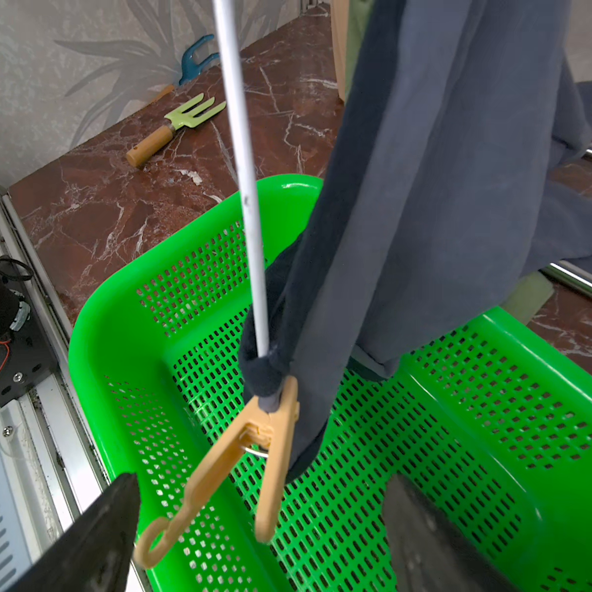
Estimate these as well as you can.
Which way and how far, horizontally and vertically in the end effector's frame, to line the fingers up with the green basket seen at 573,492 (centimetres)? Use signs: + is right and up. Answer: 20.6, -11.6
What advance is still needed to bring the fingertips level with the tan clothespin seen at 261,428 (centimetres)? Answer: 2.9
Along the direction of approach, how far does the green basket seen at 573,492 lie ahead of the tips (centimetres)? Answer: 8.2
